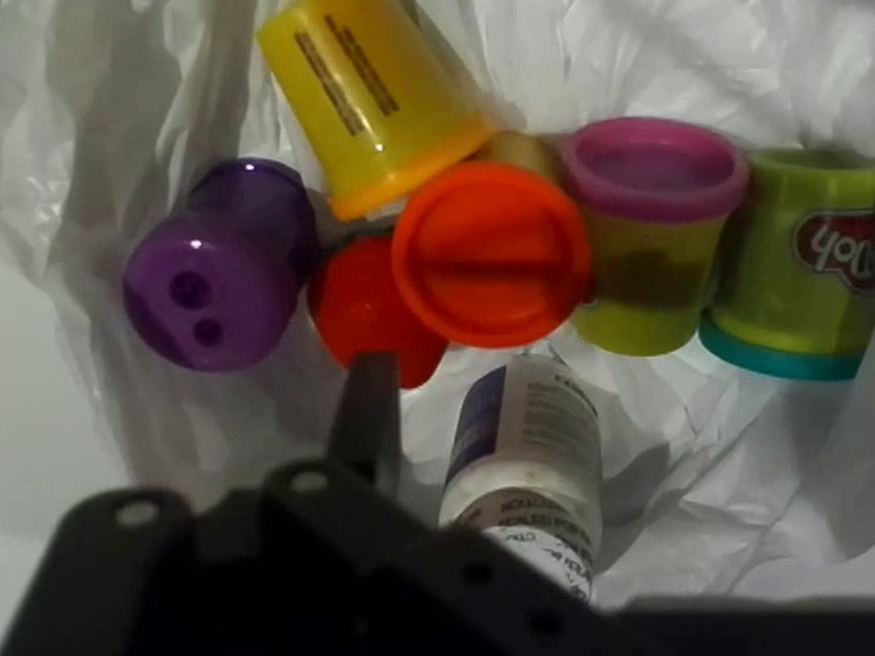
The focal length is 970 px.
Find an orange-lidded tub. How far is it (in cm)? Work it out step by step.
Location: (492, 254)
Endpoints: (391, 262), (589, 246)
Size in the image = sqrt((589 - 391)**2 + (262 - 246)**2) = 199 px
Real size ~ 5.1 cm
Depth = focal length * real size / size in the image = 970 * 5.1 / 199 = 24.9 cm
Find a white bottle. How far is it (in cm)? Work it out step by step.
Location: (542, 445)
Endpoints: (452, 457), (602, 483)
Size in the image = sqrt((602 - 452)**2 + (483 - 457)**2) = 152 px
Real size ~ 4.4 cm
Depth = focal length * real size / size in the image = 970 * 4.4 / 152 = 28.1 cm
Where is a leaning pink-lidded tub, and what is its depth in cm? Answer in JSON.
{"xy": [651, 260], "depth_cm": 25.4}
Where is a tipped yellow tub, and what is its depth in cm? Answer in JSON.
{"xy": [363, 79], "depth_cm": 24.6}
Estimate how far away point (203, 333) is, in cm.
26.3
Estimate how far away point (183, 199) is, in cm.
28.4
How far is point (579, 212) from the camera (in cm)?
25.1
